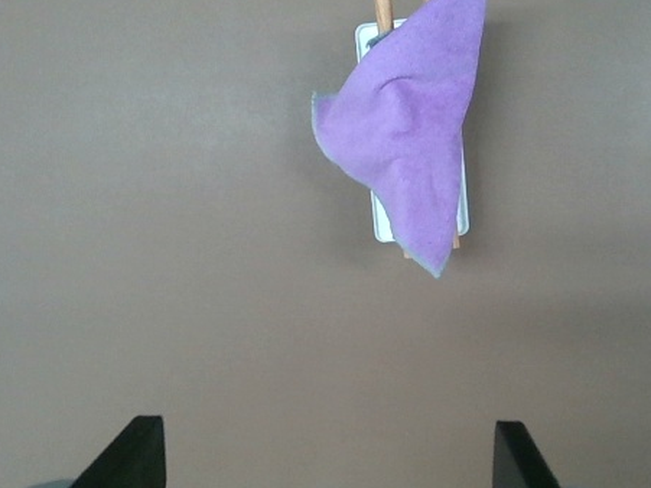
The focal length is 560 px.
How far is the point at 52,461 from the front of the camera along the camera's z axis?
29.37 inches

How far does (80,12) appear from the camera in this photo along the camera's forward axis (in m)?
0.658

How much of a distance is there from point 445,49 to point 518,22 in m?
0.168

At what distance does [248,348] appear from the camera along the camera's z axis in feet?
2.246

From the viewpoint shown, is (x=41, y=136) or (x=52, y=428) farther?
(x=52, y=428)

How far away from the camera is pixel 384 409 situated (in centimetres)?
66.9

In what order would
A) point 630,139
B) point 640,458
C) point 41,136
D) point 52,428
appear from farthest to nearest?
1. point 52,428
2. point 41,136
3. point 640,458
4. point 630,139

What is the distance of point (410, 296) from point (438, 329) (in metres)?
0.051

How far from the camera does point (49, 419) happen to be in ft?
2.421

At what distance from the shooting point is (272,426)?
69.4 cm

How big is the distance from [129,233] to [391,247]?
314mm

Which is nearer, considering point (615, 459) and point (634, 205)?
point (634, 205)

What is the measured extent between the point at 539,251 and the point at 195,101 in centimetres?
42.8

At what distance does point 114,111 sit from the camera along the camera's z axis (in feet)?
2.193

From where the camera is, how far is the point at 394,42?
471 mm

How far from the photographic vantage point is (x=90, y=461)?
738 mm

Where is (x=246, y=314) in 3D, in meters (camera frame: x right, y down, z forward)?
(-0.094, 0.084, 0.679)

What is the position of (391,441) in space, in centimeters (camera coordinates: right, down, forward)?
(8.1, 23.8, 67.3)

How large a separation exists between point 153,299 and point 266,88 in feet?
0.939

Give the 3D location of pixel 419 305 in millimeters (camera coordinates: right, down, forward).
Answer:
(110, 71, 646)

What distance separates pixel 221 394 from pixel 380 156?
0.372 metres

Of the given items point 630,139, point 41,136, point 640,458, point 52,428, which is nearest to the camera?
point 630,139
